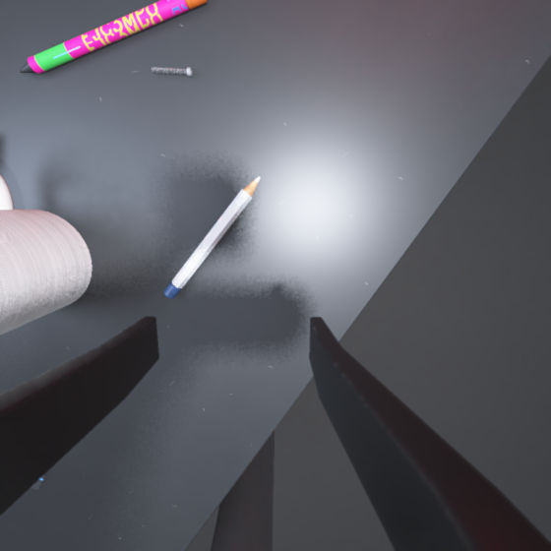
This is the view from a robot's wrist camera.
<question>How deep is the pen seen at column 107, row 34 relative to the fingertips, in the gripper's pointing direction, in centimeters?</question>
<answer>8.6 cm in the pointing direction.</answer>
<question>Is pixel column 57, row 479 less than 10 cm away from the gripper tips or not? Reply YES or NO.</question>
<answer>NO</answer>
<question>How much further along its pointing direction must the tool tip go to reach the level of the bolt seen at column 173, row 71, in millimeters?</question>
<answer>The bolt seen at column 173, row 71: 91 mm.</answer>
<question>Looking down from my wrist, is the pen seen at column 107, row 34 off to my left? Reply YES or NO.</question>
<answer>YES</answer>
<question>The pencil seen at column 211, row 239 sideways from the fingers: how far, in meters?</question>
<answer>0.028 m left to line up with the pencil seen at column 211, row 239.</answer>
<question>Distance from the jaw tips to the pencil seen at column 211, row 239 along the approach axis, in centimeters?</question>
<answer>8.9 cm ahead.</answer>
